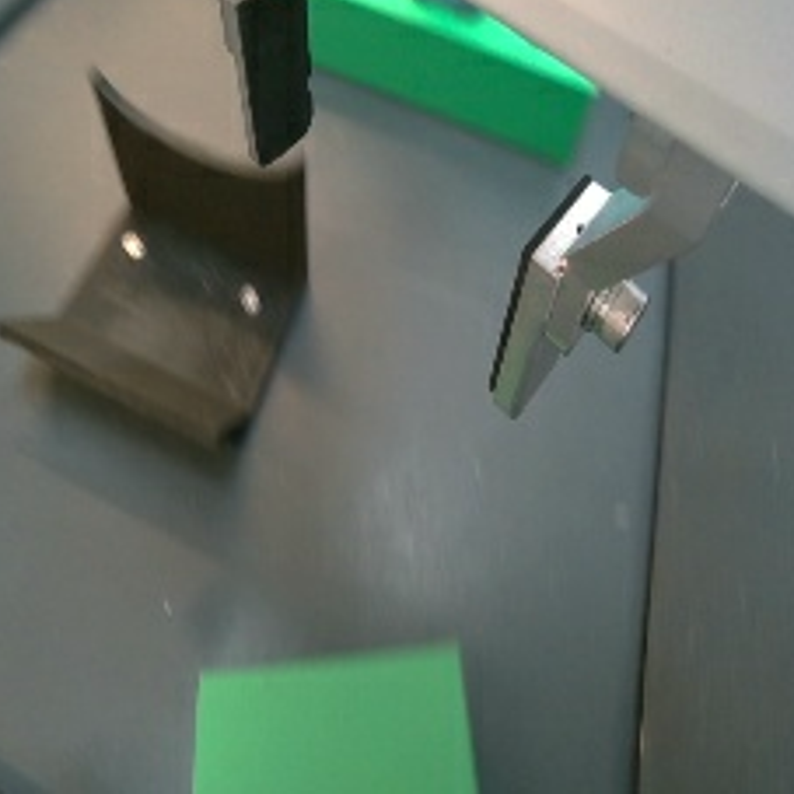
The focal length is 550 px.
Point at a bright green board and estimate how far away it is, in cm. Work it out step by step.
Position in the image: (390, 722)
Endpoints: (197, 720), (466, 720)
Size in pixels = 466 - 197 = 269 px
Real size ≈ 9.9 cm
Distance from the camera = focal length · real size / size in pixels = 550 · 9.9 / 269 = 20.2 cm
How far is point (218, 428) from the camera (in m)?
0.247
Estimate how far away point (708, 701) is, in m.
0.219
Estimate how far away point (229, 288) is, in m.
0.315
